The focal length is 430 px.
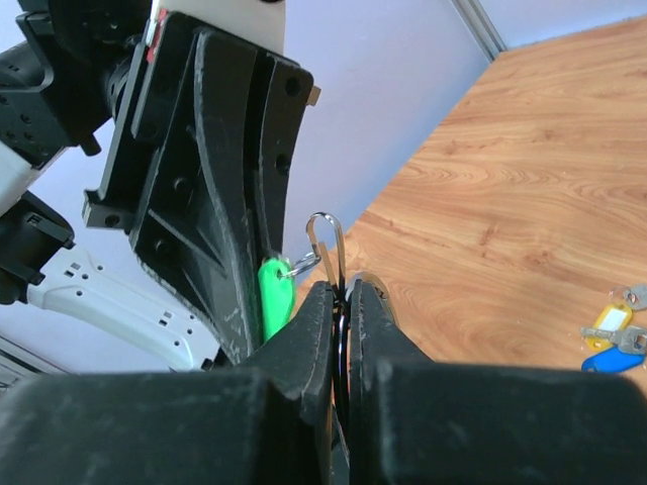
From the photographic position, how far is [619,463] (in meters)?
0.029

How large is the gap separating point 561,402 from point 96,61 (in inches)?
10.58

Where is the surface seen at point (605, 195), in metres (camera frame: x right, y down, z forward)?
(0.300, -0.050, 0.446)

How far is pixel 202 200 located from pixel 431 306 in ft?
1.315

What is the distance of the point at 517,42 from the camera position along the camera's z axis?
857 mm

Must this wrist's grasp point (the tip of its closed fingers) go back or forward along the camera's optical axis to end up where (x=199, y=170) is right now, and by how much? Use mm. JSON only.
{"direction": "forward", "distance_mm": 32}

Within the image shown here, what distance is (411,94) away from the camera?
2.841ft

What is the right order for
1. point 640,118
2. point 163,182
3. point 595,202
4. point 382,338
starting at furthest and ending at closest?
point 640,118
point 595,202
point 163,182
point 382,338

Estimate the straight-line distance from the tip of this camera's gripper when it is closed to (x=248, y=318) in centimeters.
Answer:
2.9

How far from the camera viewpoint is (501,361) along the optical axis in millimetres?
406

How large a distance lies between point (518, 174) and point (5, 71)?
1.794 feet

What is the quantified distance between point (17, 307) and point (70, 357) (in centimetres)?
11.4

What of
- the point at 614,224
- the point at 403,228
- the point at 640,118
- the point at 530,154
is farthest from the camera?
the point at 403,228

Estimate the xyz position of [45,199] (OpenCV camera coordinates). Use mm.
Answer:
(-425, -66, 679)

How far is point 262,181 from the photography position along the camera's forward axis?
170 mm

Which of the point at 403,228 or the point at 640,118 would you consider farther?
the point at 403,228

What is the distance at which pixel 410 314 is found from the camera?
542 mm

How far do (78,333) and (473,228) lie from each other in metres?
0.655

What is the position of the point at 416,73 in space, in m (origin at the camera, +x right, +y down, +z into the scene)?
(0.187, -0.340, 0.860)

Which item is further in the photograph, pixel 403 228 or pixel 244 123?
pixel 403 228

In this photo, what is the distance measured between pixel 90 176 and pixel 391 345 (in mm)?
725

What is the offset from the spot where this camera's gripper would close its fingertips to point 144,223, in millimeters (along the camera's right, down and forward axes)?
(-75, -25, 35)

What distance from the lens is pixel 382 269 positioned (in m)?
0.653

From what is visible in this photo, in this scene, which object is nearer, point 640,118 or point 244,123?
point 244,123

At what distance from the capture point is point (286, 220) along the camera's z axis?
82.6cm

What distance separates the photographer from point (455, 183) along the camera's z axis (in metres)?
0.667

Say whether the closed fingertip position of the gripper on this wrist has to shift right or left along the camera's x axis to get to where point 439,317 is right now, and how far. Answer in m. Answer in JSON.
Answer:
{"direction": "right", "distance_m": 0.135}
